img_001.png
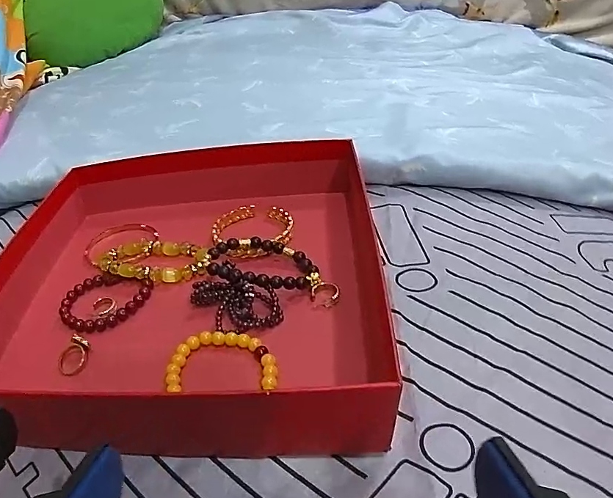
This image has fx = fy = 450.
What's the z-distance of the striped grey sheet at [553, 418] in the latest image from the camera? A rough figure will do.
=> 0.19 m
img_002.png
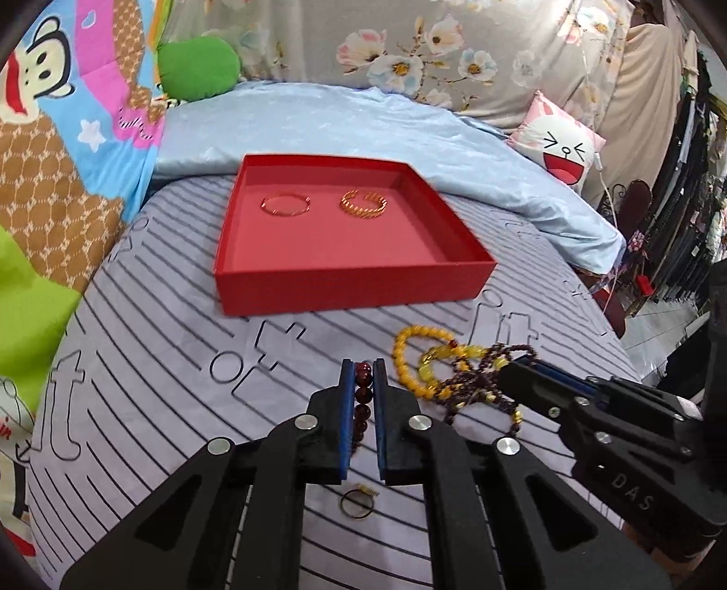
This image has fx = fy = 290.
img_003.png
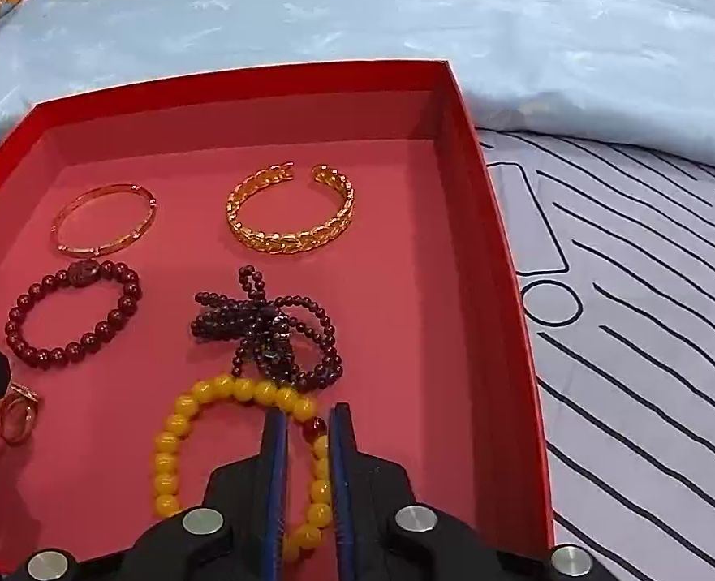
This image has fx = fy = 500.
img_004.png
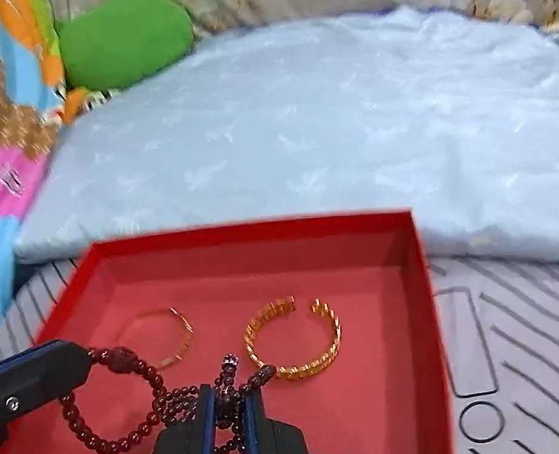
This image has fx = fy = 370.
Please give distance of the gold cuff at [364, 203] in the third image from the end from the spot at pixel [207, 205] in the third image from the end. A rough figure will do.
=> 0.21 m
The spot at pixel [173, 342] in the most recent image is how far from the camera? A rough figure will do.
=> 0.24 m
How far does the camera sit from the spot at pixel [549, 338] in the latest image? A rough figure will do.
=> 0.18 m
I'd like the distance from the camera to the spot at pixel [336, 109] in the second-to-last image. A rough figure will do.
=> 0.25 m
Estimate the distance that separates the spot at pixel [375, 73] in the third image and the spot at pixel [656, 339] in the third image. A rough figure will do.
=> 0.18 m
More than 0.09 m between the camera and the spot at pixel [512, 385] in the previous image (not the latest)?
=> Yes
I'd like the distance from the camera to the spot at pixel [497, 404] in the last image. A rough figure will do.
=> 0.16 m
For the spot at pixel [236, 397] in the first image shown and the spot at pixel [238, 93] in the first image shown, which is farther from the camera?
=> The spot at pixel [238, 93] in the first image shown
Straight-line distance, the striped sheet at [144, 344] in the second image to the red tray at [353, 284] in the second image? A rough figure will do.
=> 0.18 m
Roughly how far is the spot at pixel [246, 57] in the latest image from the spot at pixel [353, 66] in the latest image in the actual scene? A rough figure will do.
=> 0.26 m
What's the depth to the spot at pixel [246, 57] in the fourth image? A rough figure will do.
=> 0.71 m
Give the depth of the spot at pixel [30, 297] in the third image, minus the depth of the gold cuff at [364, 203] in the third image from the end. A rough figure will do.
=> -0.18 m
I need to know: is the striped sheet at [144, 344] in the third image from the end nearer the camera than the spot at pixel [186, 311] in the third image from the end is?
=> Yes
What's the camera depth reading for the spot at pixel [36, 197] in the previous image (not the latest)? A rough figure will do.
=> 0.25 m
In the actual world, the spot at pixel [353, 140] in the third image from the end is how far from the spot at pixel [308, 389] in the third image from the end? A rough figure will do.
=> 0.46 m
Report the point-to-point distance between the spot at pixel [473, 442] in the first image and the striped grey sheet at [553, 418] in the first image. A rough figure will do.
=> 0.05 m
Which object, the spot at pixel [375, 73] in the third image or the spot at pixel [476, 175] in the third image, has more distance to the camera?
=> The spot at pixel [375, 73] in the third image
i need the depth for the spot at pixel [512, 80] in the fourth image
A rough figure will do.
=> 0.45 m
